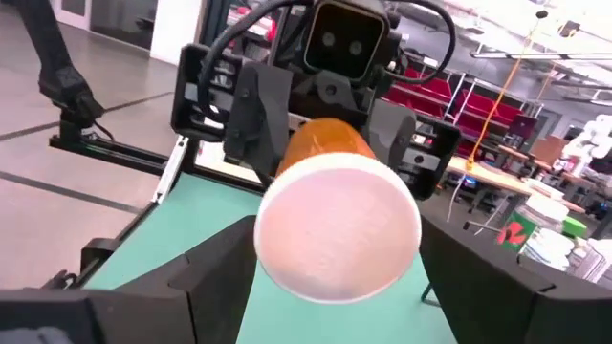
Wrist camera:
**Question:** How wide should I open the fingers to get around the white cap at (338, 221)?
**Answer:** 45mm

